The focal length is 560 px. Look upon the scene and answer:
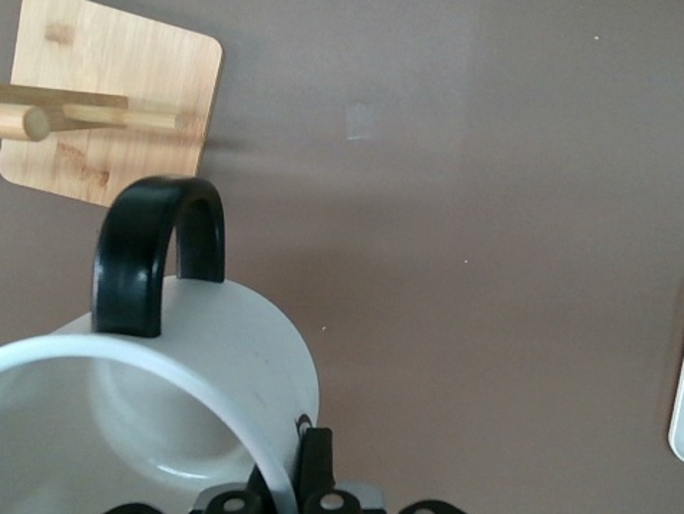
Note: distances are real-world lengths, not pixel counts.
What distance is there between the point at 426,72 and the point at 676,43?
0.221 m

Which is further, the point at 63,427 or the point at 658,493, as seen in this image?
the point at 658,493

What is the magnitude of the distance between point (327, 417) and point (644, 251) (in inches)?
13.47

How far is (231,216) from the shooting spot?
491 millimetres

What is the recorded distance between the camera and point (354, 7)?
45.6 centimetres

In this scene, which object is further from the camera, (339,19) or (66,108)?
(339,19)

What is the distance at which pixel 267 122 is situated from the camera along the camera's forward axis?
1.554ft

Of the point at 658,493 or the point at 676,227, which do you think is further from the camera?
the point at 658,493

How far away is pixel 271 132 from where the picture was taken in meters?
0.476

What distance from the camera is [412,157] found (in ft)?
1.608

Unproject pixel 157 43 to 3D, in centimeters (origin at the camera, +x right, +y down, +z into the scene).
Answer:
(-15.0, -17.3, 44.4)

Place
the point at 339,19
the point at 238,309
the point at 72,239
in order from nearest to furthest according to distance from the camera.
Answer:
the point at 238,309, the point at 339,19, the point at 72,239

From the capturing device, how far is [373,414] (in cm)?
54.9

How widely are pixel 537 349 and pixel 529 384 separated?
0.121 ft

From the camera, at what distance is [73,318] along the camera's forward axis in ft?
1.658

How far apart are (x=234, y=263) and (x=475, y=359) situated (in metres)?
0.249

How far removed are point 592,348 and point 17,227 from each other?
1.800 feet

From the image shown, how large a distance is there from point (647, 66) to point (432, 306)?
0.284 m

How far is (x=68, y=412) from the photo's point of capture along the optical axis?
0.178 m

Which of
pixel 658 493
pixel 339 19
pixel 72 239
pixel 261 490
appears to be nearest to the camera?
pixel 261 490

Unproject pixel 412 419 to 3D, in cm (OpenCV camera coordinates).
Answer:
(7.0, 16.1, 55.4)

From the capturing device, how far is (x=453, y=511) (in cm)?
11.4

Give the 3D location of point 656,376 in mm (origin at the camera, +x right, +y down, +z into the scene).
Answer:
(317, 121, 562)
